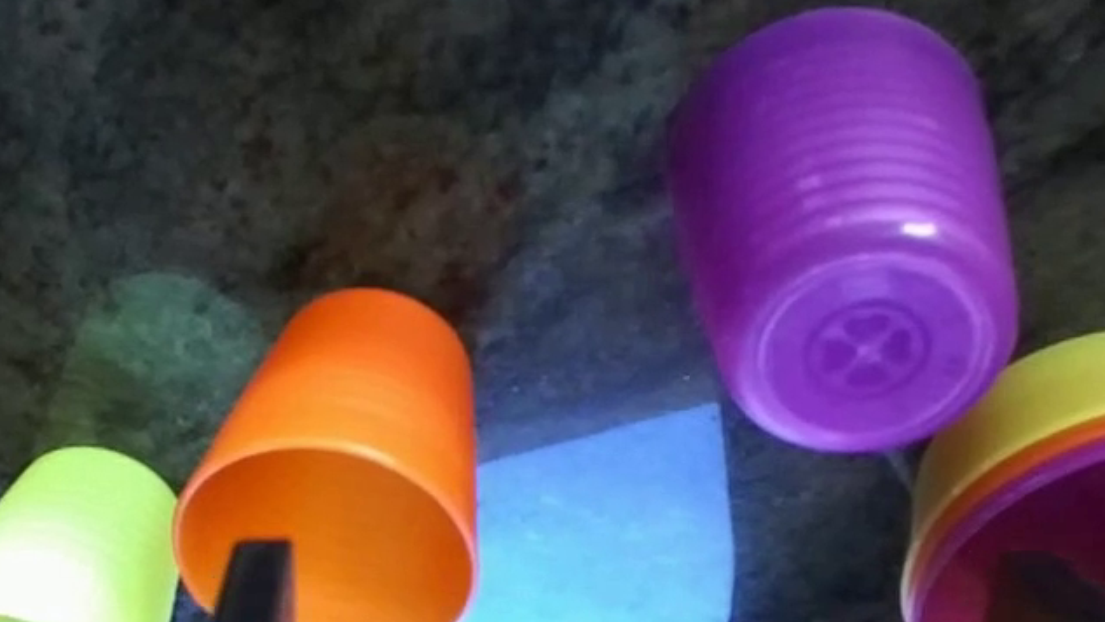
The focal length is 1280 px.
[request] Would the purple cup @ 837,184 go between two walls 160 mm apart?
[reply] yes
[request] How far away from the viewer does the purple cup @ 837,184 sit? Roughly is fine.
[reply] 246 mm
